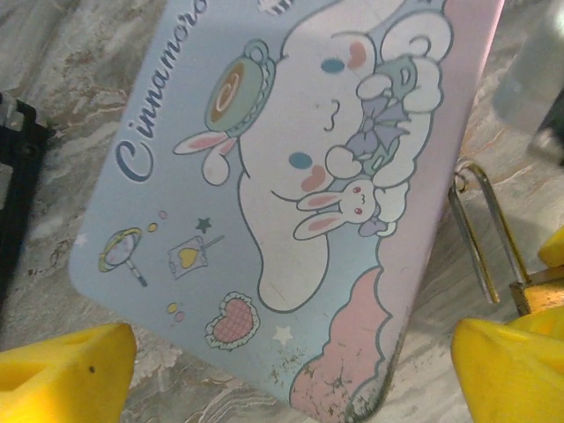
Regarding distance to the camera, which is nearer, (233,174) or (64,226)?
(233,174)

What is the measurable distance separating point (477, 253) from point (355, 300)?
0.287 feet

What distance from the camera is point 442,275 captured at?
0.528ft

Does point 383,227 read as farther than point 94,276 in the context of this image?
No

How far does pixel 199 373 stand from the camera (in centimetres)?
19.2

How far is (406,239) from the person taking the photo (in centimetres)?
9.8

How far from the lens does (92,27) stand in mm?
278

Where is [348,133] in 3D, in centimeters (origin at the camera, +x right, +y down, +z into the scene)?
(2.0, -2.5, 10.9)

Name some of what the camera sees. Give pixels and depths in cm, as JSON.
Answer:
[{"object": "pastel cartoon tin box", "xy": [265, 176], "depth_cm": 11.6}]

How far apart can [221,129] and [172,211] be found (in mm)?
35

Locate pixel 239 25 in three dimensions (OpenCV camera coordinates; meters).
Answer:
(-0.018, -0.070, 0.129)

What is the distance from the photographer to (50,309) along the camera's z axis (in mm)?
237

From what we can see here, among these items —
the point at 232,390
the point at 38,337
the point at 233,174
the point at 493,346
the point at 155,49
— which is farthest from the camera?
the point at 38,337

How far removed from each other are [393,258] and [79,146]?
252 mm

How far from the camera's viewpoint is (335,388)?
9.7 centimetres

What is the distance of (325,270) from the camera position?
0.342ft

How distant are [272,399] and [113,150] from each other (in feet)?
0.466

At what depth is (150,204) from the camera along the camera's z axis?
13.0 centimetres
